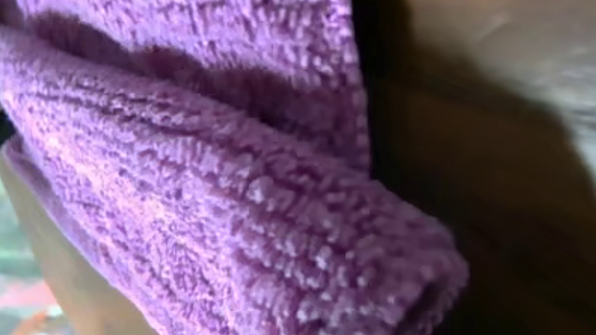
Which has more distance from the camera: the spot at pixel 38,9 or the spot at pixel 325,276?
the spot at pixel 38,9
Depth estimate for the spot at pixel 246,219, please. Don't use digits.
seven centimetres
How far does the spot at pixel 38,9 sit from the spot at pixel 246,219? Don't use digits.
thirteen centimetres
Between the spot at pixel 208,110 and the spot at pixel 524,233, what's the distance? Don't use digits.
six centimetres
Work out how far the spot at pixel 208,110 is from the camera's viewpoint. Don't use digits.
nine centimetres
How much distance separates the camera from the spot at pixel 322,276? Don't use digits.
six centimetres
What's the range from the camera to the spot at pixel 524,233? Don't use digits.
five centimetres
